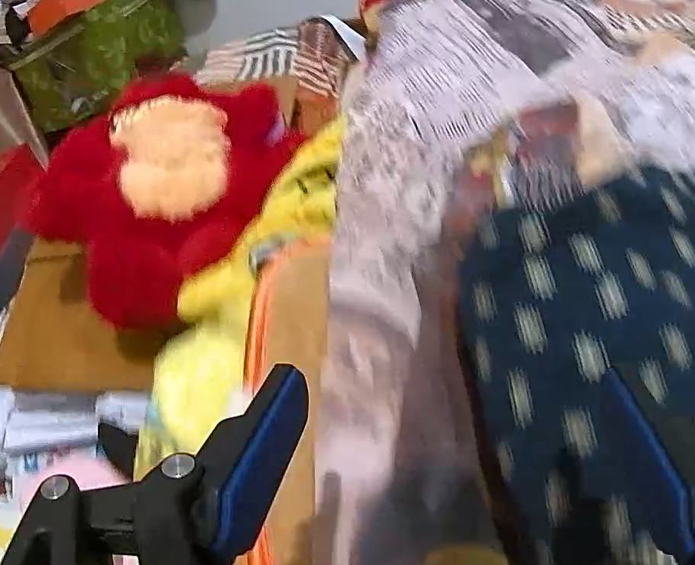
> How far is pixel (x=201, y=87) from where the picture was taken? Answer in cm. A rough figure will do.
It's roughly 45 cm from the lens.
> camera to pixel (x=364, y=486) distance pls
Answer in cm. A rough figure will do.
It's roughly 18 cm from the lens.
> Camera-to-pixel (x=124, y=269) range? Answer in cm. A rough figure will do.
I'd say 35 cm.
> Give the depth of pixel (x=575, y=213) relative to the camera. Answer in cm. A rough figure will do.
Close to 18 cm.
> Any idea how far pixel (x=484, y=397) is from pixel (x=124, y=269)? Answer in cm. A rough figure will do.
They're about 30 cm apart.
